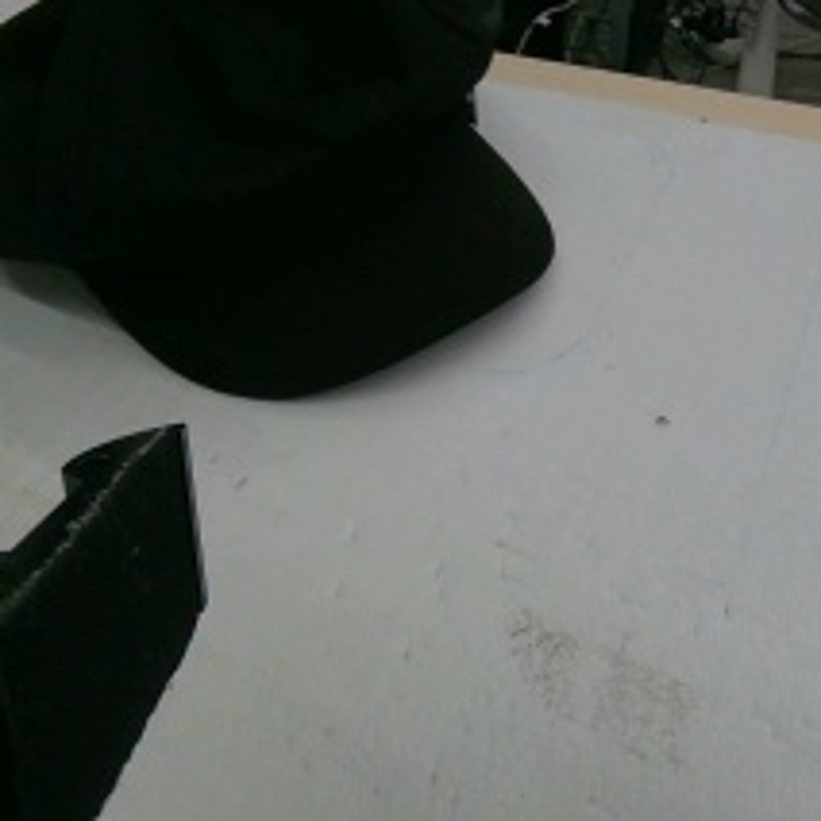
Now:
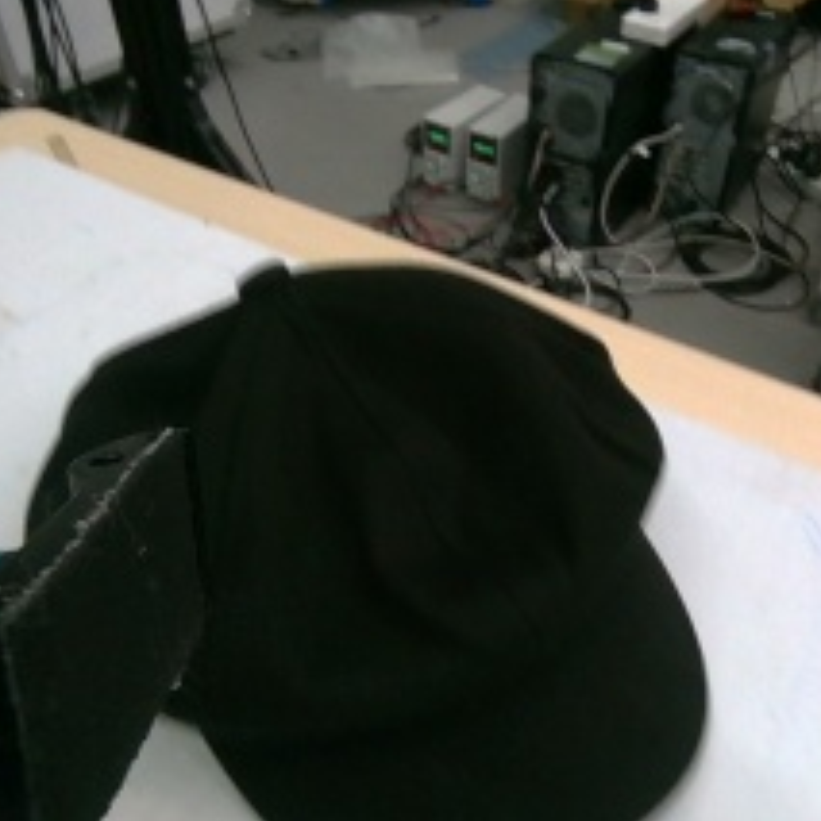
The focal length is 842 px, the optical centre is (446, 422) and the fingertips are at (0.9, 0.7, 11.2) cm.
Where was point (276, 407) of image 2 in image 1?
[133, 16]
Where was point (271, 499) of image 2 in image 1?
[134, 76]
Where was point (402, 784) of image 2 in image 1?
[278, 293]
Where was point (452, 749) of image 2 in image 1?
[321, 263]
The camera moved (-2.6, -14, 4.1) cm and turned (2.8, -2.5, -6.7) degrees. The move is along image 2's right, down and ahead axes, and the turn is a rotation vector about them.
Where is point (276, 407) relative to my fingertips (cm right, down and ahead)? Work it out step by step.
In image 1: (133, 16)
Lens distortion: small
Without the rotation = (133, 16) rotated by (-2.8, 2.5, 6.7) degrees = (226, 41)
Parallax in y = 41 - 407 = -366 px
Pixels from centre = 41 - 422 = -381 px
Depth = (focal length * move down - pixels from centre * move ahead) / parallax = (842 * (-14) - (-381) * 4.1) / (-366) = (-11788 - (-1562.1)) / (-366) = -10225.9 / (-366) = 27.9 cm
Right of the camera = (x - centre x) * depth / focal length = (276 - 446) * 27.9 / 842 = -5.6 cm
Down from the camera = (y - centre y) * depth / focal length = (407 - 422) * 27.9 / 842 = -0.5 cm
From the fingertips = (right, down, depth) - fingertips = (-5.6, -0.5, 27.9) - (0.9, 0.7, 11.2) = (-6.5, -1.2, 16.7) cm
Is that point where the fingertips would close? no
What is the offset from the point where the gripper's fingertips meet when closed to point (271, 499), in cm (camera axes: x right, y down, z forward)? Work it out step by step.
In image 1: (134, 76)
Lens distortion: small
Without the rotation = (134, 76) rotated by (-2.8, 2.5, 6.7) degrees = (219, 97)
Parallax in y = 97 - 499 = -402 px
Pixels from centre = 97 - 422 = -325 px
Depth = (focal length * move down - pixels from centre * move ahead) / parallax = (842 * (-14) - (-325) * 4.1) / (-402) = (-11788 - (-1332.5)) / (-402) = -10455.5 / (-402) = 26.0 cm
Right of the camera = (x - centre x) * depth / focal length = (271 - 446) * 26.0 / 842 = -5.4 cm
Down from the camera = (y - centre y) * depth / focal length = (499 - 422) * 26.0 / 842 = 2.4 cm
From the fingertips = (right, down, depth) - fingertips = (-5.4, 2.4, 26.0) - (0.9, 0.7, 11.2) = (-6.3, 1.7, 14.8) cm
Is that point where the fingertips would close? no
